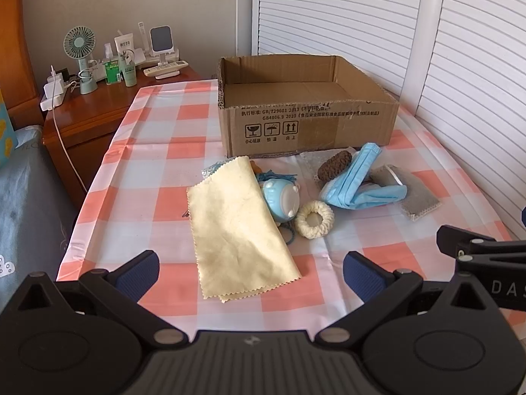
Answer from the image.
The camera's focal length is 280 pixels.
**Suppose a sheet of paper hides the photo's left half. Would most of the wooden nightstand at column 89, row 120 be hidden?**
Yes.

**If arms enter from the left and right edges of the photo and the nearer arm always does the grasp, should the right arm take the wooden nightstand at column 89, row 120?**
No.

